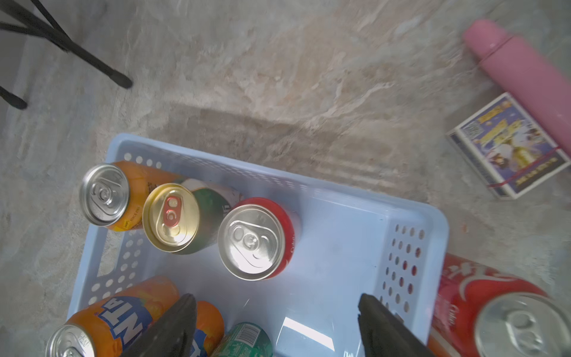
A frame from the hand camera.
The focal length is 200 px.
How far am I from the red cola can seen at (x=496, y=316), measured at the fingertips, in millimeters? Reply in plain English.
Distance from the claw tips to the red cola can seen at (x=496, y=316) is estimated at 142 mm.

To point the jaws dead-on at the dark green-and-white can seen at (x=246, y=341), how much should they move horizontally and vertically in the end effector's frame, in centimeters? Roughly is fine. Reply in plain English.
The in-plane displacement from the gripper axis to the dark green-and-white can seen at (x=246, y=341) amounts to 3 cm left and 16 cm down.

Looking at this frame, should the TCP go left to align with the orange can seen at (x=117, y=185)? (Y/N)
Y.

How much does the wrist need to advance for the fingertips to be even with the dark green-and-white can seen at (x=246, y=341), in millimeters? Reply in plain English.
The axial distance from the jaws to the dark green-and-white can seen at (x=246, y=341) is 68 mm.

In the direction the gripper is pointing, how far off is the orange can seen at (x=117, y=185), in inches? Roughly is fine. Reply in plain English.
Moving straight along its axis, the tool tip reaches the level of the orange can seen at (x=117, y=185) after 4 in.

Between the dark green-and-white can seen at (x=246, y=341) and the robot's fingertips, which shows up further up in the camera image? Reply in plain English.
In the camera image, the robot's fingertips appear further up.

